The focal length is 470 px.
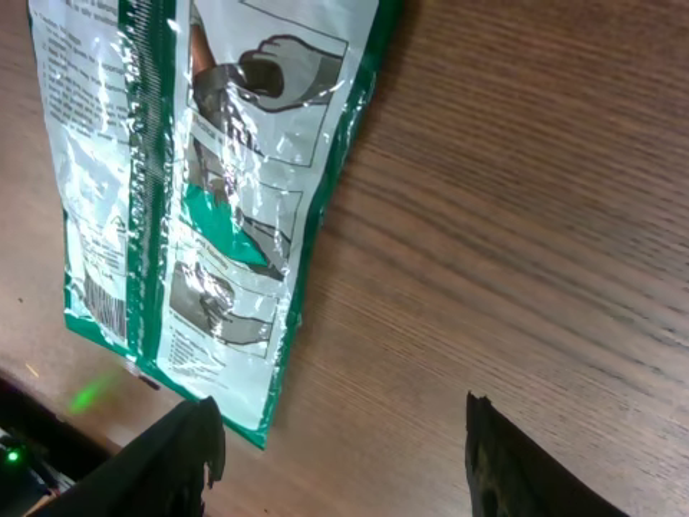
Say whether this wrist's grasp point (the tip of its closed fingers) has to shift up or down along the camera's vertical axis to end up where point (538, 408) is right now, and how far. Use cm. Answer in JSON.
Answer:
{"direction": "down", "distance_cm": 1.9}

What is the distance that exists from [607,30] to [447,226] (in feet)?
0.211

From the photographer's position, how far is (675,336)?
0.133 metres

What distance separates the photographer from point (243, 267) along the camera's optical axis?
0.569 feet

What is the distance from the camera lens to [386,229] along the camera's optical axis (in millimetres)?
157

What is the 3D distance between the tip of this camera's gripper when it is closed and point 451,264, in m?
0.076

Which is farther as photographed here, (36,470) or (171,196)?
(36,470)

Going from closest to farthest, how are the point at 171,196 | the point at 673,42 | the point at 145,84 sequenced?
the point at 673,42 < the point at 145,84 < the point at 171,196

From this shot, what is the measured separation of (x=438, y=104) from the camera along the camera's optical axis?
0.423 ft

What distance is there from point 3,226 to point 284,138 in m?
0.233

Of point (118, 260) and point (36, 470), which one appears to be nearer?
point (118, 260)

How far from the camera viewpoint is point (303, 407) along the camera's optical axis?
0.228 m

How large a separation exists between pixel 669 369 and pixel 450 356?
6.6 centimetres

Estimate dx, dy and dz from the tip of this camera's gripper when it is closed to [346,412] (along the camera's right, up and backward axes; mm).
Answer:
(4, -37, -121)

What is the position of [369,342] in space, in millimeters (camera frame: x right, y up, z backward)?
(10, -34, -187)

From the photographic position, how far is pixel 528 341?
0.154m

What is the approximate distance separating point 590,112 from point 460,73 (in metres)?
0.033

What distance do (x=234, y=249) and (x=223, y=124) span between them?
0.046m

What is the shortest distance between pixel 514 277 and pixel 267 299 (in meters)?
0.090

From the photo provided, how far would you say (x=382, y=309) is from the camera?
0.575 feet

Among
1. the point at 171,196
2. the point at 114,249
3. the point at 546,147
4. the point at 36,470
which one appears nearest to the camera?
the point at 546,147

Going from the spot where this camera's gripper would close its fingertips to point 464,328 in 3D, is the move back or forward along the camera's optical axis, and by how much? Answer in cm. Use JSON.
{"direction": "forward", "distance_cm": 6.8}

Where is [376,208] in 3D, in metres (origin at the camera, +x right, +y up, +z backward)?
(0.011, 0.016, -0.155)

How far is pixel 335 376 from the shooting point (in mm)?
207

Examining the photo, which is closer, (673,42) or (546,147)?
(673,42)

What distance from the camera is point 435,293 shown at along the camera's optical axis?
0.161 m

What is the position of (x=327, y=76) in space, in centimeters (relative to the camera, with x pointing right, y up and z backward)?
(-0.5, 4.9, -12.6)
